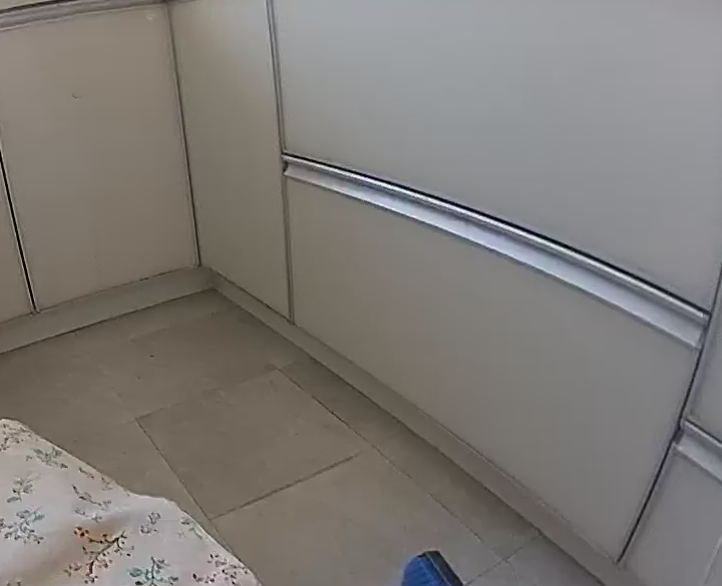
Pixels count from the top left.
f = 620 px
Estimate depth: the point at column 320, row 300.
106.4 centimeters
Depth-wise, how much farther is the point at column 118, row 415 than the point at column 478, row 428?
19.3 centimeters
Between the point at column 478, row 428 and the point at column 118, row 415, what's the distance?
62.1 centimeters
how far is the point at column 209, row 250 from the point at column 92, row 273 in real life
26.6 centimeters
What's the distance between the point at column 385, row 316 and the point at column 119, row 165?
67.5 centimeters
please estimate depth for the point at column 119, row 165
121.5 centimeters
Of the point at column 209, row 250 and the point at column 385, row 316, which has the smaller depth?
the point at column 385, row 316
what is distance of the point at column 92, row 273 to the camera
125.5 centimeters
